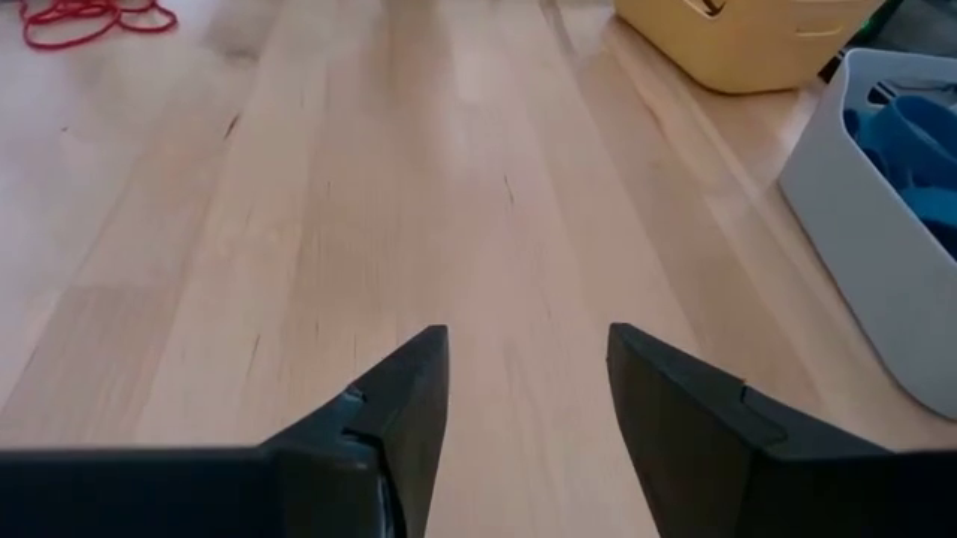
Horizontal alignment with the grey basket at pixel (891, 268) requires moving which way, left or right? right
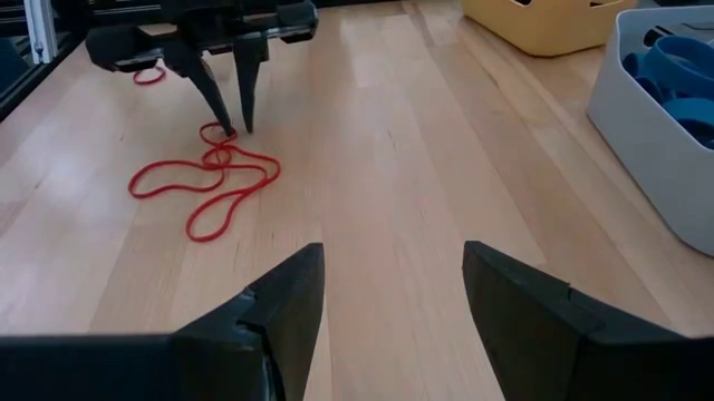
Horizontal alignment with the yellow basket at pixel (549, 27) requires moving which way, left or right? right
